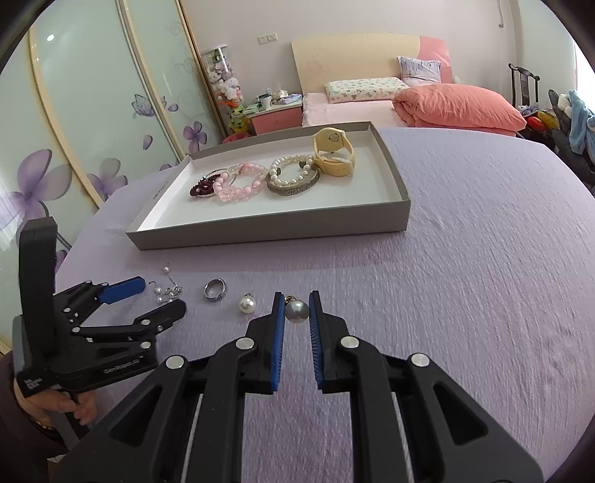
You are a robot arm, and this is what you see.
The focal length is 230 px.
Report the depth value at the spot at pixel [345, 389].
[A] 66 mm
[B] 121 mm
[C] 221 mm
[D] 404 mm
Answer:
[A]
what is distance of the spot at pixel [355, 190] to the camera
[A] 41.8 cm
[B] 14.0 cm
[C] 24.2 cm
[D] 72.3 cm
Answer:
[C]
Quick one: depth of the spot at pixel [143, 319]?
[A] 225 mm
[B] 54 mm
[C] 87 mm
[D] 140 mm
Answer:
[D]
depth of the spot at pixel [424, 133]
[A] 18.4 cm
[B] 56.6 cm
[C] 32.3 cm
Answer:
[C]
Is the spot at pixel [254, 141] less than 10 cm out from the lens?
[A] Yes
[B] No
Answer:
[B]
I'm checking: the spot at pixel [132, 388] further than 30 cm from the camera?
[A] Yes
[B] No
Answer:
[B]
